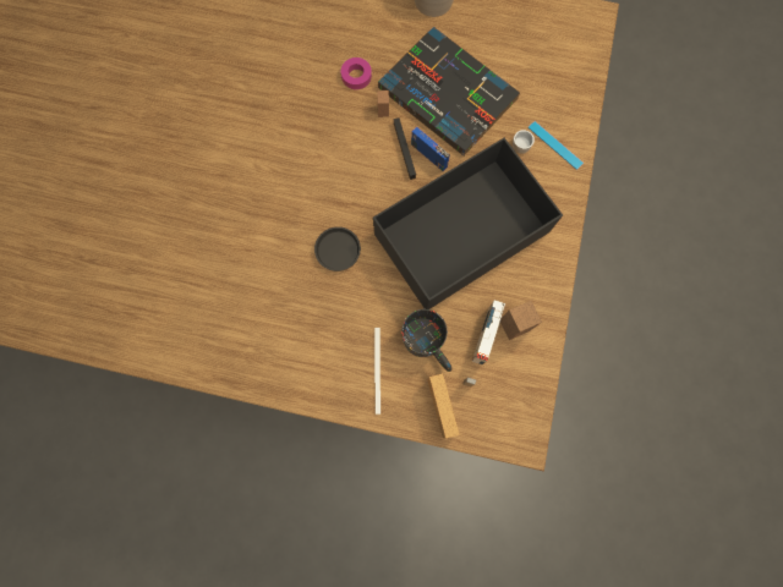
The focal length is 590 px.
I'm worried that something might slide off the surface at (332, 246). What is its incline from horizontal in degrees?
0°

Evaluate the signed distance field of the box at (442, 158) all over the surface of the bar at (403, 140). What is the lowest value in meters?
0.009 m

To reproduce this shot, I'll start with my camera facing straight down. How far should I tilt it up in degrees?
13°

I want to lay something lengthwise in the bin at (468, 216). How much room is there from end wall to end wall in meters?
0.278 m

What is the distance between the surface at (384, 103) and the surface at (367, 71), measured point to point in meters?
0.103 m

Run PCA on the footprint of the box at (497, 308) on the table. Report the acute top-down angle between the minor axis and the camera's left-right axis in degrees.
20°

